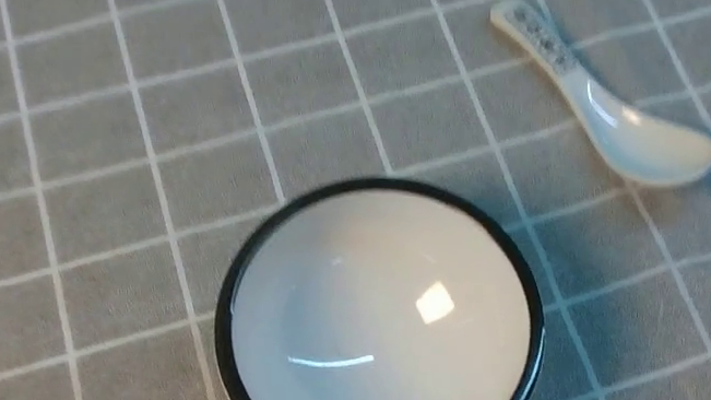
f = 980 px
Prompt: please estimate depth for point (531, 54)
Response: 17.8 inches

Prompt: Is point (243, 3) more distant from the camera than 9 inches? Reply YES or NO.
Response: YES

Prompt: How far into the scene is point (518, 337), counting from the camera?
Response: 13.2 inches

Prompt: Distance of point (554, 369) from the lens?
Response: 15.0 inches

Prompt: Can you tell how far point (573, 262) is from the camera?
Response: 15.9 inches

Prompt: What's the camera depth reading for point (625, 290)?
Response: 15.6 inches

